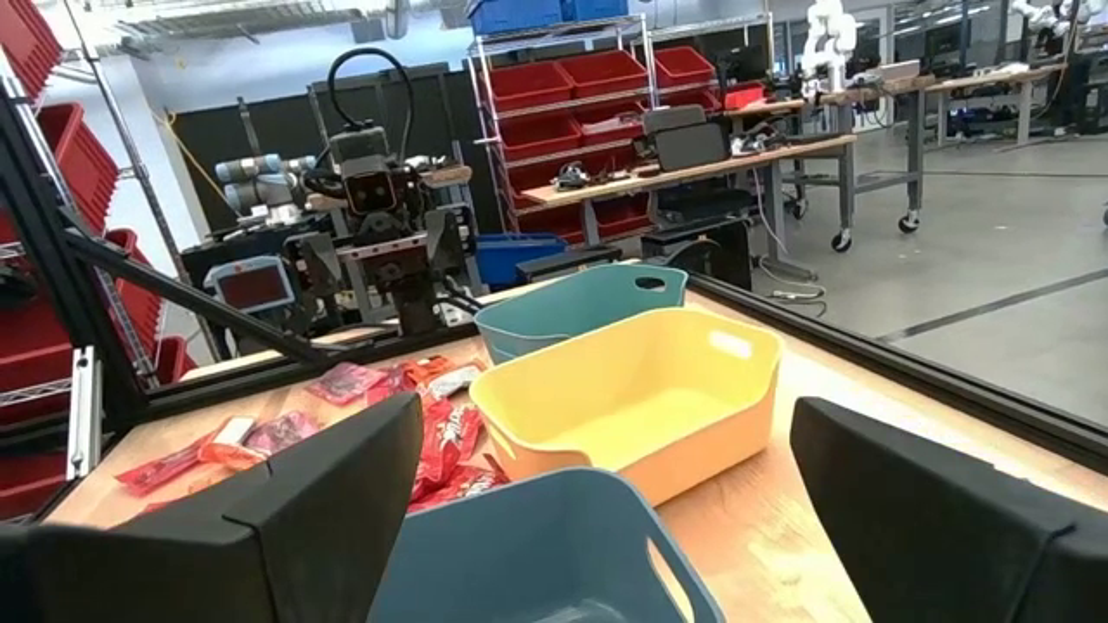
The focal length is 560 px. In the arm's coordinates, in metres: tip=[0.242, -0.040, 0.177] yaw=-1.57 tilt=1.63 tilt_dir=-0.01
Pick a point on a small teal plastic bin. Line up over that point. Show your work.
Small teal plastic bin: at (525, 554)
Spot straight below the gripper: below the image
Gap right in the image ≈ -0.045 m
Gap up in the image ≈ 0.087 m
Image right, in the arm's axes = (cos(yaw), sin(yaw)) = (cos(-1.57), sin(-1.57)) = (0.001, -1.000)
Image up, in the arm's axes = (-sin(yaw), cos(yaw)) = (1.000, 0.001)
Move = gap right × image right + gap up × image up = -0.045 × (0.001, -1.000) + 0.087 × (1.000, 0.001) = (0.087, 0.045) m
New position = tip + move = (0.242, -0.040) + (0.087, 0.045) = (0.329, 0.005) m
Distance to move = √(0.087² + 0.045²) = 0.098 m
Lined up already (within 0.02 m)? 0.098 ≥ 0.02, so no
